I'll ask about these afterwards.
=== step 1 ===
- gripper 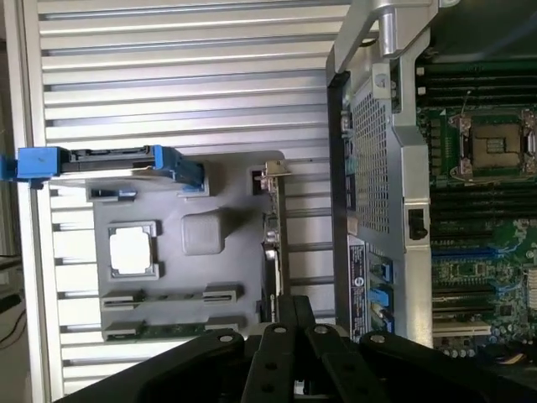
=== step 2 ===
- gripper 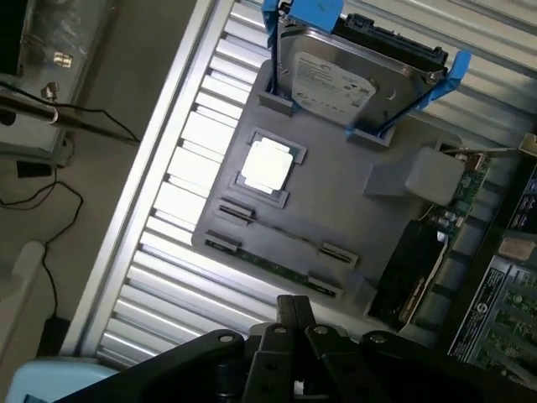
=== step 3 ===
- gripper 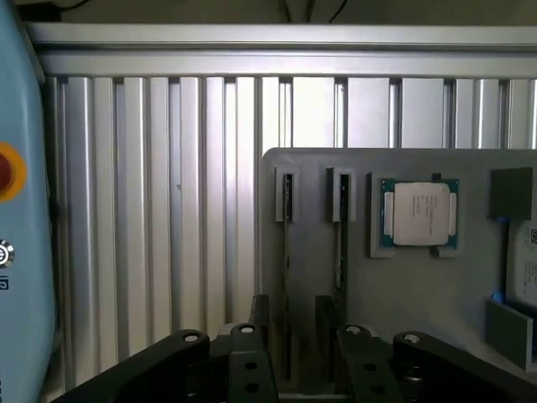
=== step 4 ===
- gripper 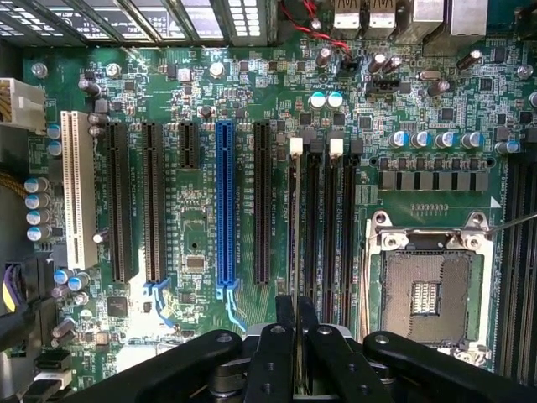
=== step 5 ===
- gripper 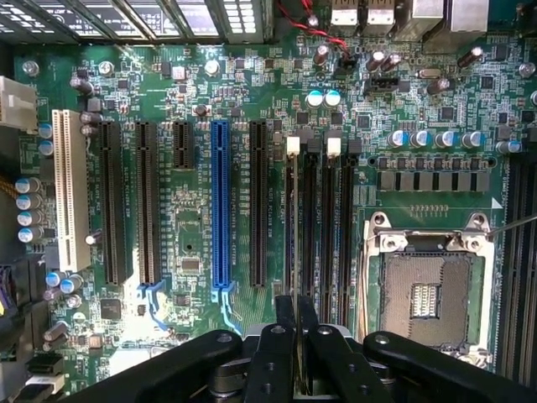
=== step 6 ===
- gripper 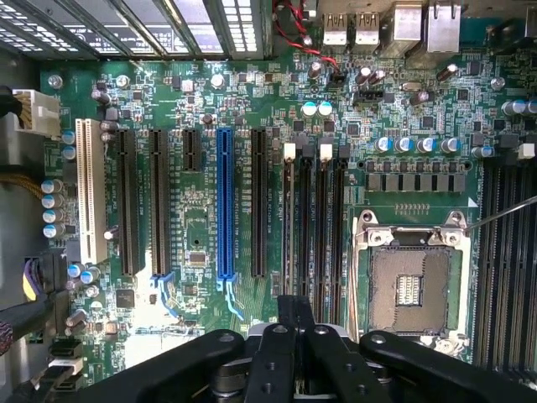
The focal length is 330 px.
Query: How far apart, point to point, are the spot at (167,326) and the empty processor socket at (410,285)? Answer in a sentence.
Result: The spot at (167,326) and the empty processor socket at (410,285) sit about 6.3 inches from each other.
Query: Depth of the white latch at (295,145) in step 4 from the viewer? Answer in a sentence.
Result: The white latch at (295,145) in step 4 lies at roughly 6.6 inches from the camera.
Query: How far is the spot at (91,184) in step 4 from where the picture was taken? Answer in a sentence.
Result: From the lens, the spot at (91,184) in step 4 is about 7.3 inches away.
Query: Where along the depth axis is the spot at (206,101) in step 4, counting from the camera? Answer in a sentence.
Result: The estimated depth of the spot at (206,101) in step 4 from the camera is 7.3 inches.
